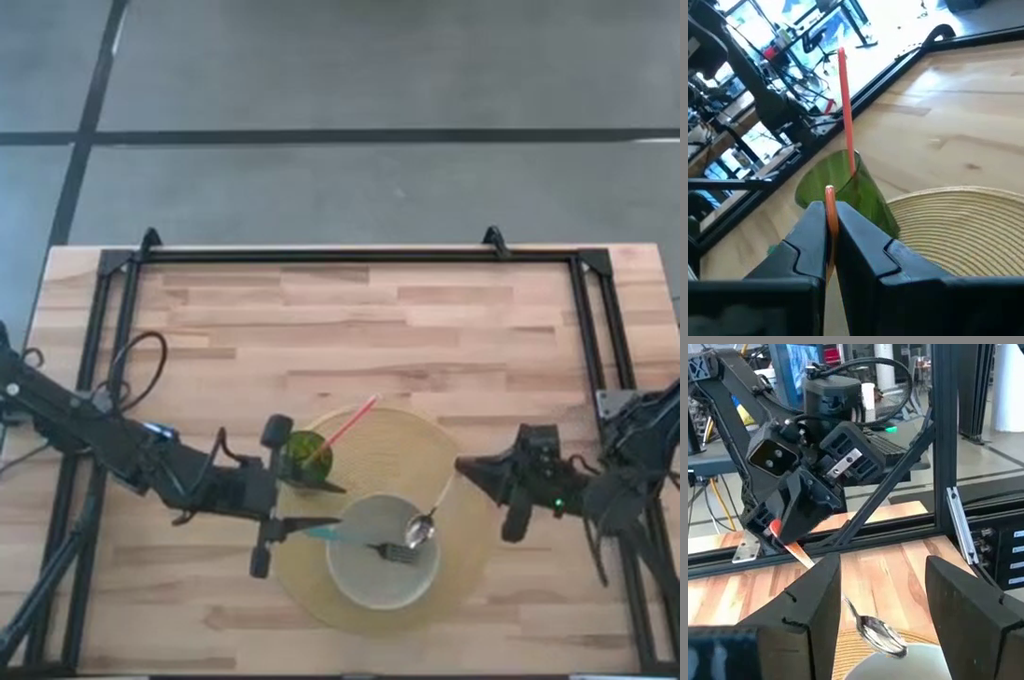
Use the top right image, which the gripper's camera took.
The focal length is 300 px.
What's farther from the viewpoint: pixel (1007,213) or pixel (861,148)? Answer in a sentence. That would be pixel (861,148).
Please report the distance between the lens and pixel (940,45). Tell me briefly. 72.1 cm or so.
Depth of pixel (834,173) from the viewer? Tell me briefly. Roughly 36.7 cm.
